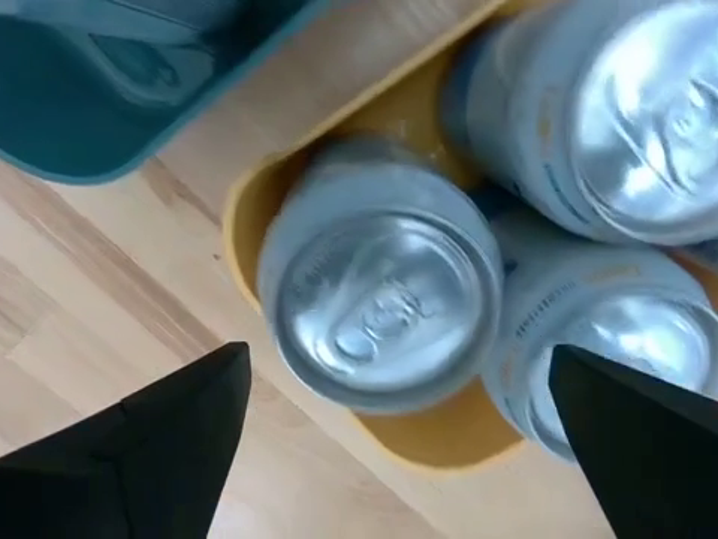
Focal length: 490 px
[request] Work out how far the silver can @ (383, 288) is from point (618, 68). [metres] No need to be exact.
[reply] About 0.07 m apart.
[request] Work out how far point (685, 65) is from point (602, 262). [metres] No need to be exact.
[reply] About 0.05 m apart.
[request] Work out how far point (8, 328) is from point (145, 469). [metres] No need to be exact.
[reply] About 0.24 m apart.
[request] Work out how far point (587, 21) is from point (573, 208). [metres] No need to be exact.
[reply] About 0.04 m apart.
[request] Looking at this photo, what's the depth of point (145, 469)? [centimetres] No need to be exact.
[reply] About 6 cm from the camera.
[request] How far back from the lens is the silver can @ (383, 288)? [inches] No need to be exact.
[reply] Somewhere near 5 in.
